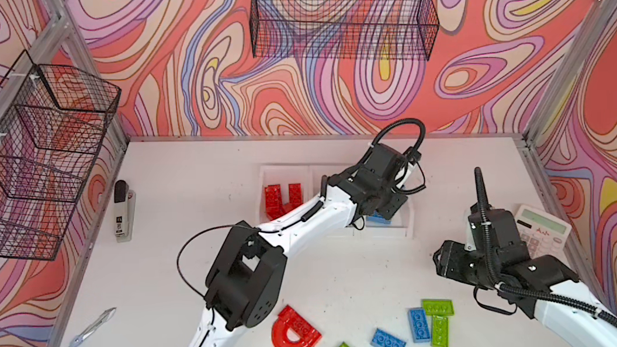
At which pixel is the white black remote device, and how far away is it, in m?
(124, 198), 1.042 m
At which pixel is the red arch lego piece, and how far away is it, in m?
(292, 336), 0.865 m
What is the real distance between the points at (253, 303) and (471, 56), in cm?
85.8
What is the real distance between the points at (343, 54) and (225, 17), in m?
0.31
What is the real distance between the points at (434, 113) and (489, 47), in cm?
23.1
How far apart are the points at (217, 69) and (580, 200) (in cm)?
97.5
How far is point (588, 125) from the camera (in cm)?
104.4
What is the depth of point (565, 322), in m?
0.53
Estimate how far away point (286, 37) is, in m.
1.05
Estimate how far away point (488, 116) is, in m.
1.24
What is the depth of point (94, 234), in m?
1.07
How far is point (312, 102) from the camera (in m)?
1.20
